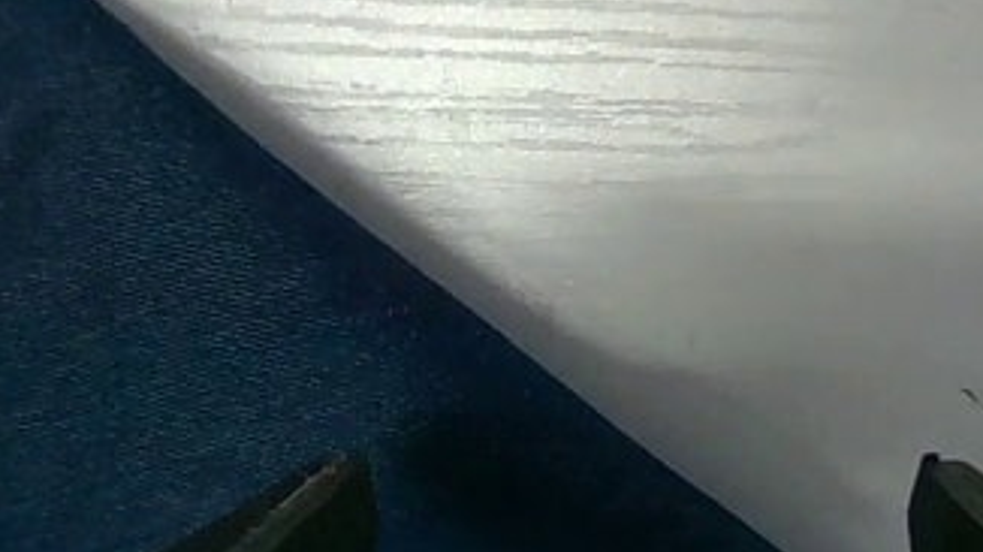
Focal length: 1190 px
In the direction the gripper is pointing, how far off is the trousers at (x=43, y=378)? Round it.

0.04 m

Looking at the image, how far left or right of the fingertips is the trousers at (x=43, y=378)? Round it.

Left: 0.10 m

